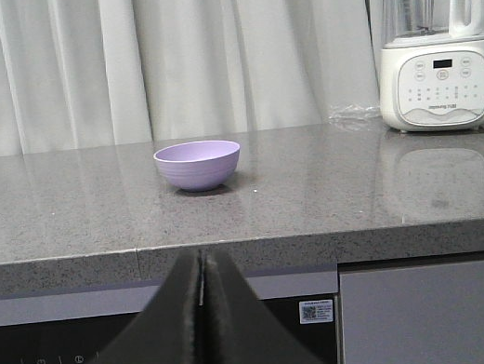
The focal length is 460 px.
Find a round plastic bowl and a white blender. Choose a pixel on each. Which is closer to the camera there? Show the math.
Round plastic bowl: at (195, 165), depth: about 65.0 cm
White blender: at (440, 52), depth: about 82.9 cm
Depths: 65.0 < 82.9
Closer to the camera: round plastic bowl
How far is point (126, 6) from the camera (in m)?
1.06
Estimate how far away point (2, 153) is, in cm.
116.5
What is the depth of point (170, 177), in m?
0.68
